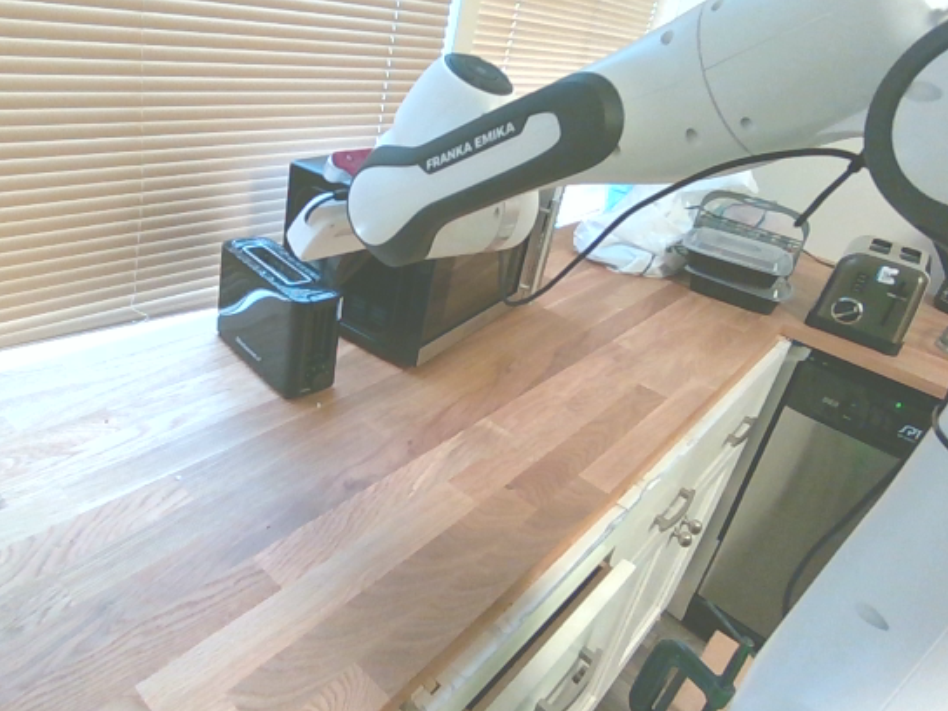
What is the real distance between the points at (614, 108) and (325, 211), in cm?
33.3
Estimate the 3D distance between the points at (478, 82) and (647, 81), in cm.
19.9
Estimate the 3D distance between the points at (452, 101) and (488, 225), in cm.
11.3
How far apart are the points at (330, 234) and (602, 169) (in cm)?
32.8
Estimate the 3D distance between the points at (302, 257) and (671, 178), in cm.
38.6
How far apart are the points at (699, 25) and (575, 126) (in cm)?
8.9
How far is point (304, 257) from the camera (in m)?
0.725
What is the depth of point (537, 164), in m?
0.458
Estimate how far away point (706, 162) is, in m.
0.435
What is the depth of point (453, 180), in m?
0.506
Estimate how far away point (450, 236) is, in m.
0.568
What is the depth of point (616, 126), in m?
0.430
